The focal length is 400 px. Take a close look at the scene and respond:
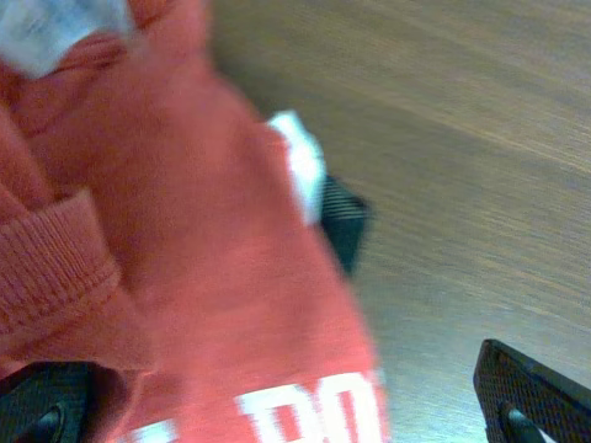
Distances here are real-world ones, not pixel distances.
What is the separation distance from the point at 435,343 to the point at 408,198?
98 mm

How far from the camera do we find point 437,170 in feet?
0.88

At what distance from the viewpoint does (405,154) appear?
0.27 m

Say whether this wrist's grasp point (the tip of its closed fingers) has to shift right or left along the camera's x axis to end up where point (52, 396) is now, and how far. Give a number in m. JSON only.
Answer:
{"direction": "left", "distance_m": 0.046}

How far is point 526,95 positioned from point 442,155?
0.242ft

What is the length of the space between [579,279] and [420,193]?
12.6cm

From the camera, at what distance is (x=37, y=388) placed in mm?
75

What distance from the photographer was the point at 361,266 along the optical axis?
263 millimetres

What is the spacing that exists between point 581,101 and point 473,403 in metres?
0.22

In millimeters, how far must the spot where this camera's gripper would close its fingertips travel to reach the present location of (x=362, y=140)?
197

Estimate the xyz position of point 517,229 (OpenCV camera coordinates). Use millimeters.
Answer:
(151, 5, 273)

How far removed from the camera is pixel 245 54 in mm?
259

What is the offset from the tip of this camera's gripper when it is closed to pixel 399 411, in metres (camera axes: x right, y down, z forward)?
(0.072, 0.091, 0.168)

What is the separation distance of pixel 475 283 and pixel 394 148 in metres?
0.11

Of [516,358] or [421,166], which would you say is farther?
[421,166]

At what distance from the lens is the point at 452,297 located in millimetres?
268

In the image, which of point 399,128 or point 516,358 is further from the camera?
point 399,128

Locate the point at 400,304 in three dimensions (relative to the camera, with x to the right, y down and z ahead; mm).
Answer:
(69, 55, 265)

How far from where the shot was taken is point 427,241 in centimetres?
26.8

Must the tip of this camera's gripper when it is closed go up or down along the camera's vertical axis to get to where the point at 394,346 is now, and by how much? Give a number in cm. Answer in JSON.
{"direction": "down", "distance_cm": 4.8}

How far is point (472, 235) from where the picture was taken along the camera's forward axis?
270 millimetres

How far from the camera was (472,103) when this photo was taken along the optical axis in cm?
27.2

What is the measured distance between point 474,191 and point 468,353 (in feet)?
0.36

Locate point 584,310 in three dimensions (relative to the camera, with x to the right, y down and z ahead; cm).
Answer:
(19.8, 6.1, 27.6)
